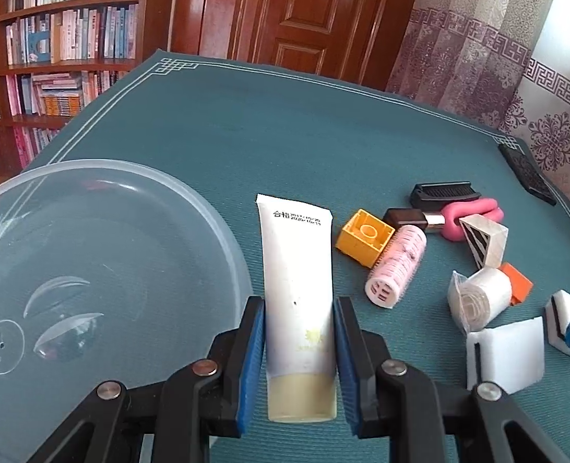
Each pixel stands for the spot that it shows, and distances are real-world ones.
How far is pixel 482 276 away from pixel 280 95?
14.10 inches

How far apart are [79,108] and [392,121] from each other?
4.047 feet

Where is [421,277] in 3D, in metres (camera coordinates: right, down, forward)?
(0.106, 0.037, 0.233)

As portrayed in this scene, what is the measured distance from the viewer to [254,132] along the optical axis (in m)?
0.34

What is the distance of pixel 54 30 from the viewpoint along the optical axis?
808 mm

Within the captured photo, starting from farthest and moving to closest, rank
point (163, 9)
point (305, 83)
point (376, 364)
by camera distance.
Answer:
point (163, 9) > point (305, 83) > point (376, 364)

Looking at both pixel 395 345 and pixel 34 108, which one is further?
pixel 34 108

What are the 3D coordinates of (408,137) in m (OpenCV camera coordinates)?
(0.174, -0.132, 0.415)

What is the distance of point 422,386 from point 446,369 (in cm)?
14.0

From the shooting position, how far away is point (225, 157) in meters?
0.30

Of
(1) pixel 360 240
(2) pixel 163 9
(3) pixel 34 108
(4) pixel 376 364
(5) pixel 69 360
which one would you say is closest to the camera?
(4) pixel 376 364

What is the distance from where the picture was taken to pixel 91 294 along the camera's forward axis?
0.553ft

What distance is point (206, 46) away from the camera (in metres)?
1.05

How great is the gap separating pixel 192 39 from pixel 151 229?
3.719 feet

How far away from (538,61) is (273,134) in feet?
1.97

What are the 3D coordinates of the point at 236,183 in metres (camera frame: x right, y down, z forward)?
(-0.042, -0.041, 0.273)

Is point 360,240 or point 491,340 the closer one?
point 491,340

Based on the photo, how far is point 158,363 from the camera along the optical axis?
15.2 cm

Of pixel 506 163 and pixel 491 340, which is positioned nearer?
pixel 491 340

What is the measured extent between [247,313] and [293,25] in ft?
3.84

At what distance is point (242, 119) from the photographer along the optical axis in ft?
1.17

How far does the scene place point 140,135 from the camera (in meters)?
0.30

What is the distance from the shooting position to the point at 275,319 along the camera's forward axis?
0.367ft
